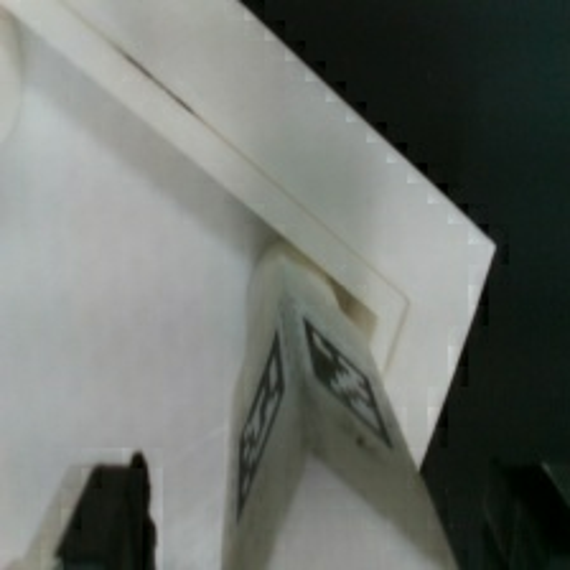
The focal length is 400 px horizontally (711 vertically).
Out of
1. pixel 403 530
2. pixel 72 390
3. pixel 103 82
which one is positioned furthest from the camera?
pixel 72 390

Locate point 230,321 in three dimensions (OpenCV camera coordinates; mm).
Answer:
(-22, 9, 148)

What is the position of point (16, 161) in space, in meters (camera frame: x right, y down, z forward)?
(-0.090, -0.022, 0.132)

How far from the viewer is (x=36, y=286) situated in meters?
0.139

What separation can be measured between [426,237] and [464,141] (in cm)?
4.0

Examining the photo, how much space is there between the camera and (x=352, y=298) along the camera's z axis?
0.411 feet

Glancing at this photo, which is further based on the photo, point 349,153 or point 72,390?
point 72,390

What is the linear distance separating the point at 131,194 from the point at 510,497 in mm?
120

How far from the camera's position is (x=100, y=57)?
0.105m

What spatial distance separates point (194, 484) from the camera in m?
0.158

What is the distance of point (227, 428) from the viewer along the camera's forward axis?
0.155 m

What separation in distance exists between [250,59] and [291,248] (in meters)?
0.036

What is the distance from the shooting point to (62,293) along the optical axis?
141 mm

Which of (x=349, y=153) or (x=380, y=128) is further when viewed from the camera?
(x=380, y=128)

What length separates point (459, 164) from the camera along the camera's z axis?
0.147 m

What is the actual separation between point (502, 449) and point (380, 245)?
91 mm

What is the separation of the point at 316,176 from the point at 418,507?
0.061m

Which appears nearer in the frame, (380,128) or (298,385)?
(298,385)

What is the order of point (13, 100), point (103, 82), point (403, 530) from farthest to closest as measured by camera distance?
point (13, 100)
point (103, 82)
point (403, 530)

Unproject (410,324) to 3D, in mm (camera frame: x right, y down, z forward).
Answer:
(38, 8, 125)

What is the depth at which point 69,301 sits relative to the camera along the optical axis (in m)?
0.141

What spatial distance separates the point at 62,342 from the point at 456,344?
13.4 cm

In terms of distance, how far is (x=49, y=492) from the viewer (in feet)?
0.500
